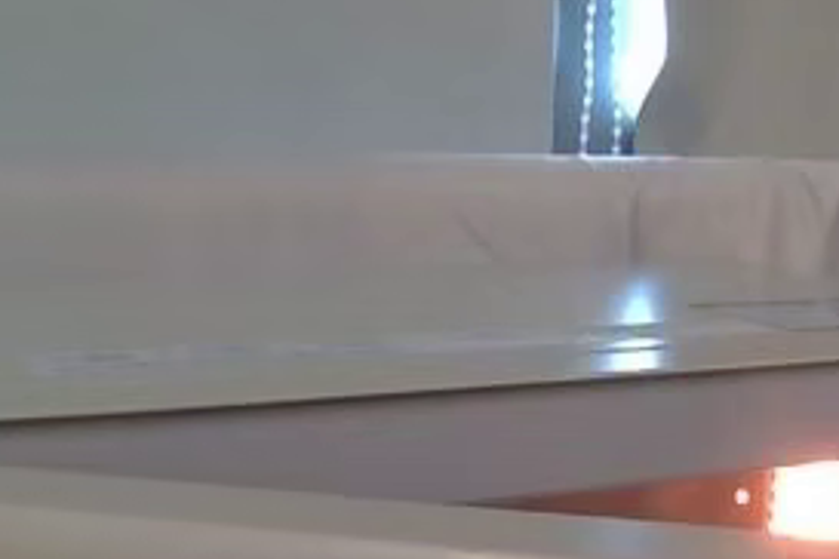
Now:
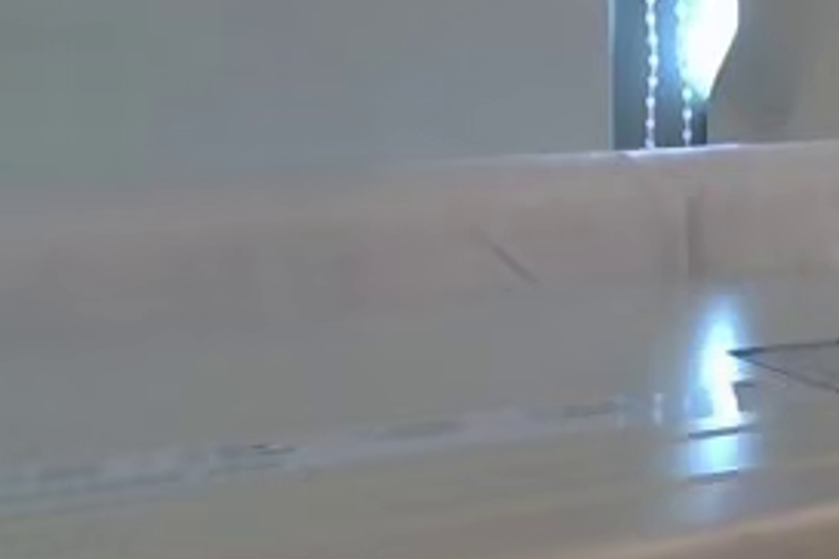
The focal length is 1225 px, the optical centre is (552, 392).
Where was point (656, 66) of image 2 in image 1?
[591, 87]
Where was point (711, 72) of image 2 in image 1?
[640, 94]
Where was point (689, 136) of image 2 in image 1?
[618, 149]
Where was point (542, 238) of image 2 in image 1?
[509, 223]
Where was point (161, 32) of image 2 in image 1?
[158, 25]
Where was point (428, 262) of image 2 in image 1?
[414, 237]
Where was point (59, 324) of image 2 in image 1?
[103, 269]
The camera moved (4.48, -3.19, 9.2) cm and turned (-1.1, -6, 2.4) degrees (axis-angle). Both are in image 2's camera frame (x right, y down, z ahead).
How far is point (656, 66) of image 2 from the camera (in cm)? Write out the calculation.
In image 1: (591, 87)
Lens distortion: small
Without the rotation = (591, 87) rotated by (1.1, 6, -2.4) degrees = (707, 55)
Parallax in x = 707 - 656 = 51 px
Pixels from centre = 707 - 552 = 155 px
Depth = (focal length · move right - pixels from centre · move ahead) / parallax = (1225 · 4.48 - 155 · 9.2) / 51 = (5488 - 1426) / 51 = 4062 / 51 = 79.6 cm
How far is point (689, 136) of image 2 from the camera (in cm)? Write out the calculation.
In image 1: (618, 149)
Lens distortion: small
Without the rotation = (618, 149) rotated by (1.1, 6, -2.4) degrees = (737, 116)
Parallax in x = 737 - 689 = 48 px
Pixels from centre = 737 - 552 = 185 px
Depth = (focal length · move right - pixels from centre · move ahead) / parallax = (1225 · 4.48 - 185 · 9.2) / 48 = (5488 - 1702) / 48 = 3786 / 48 = 78.9 cm
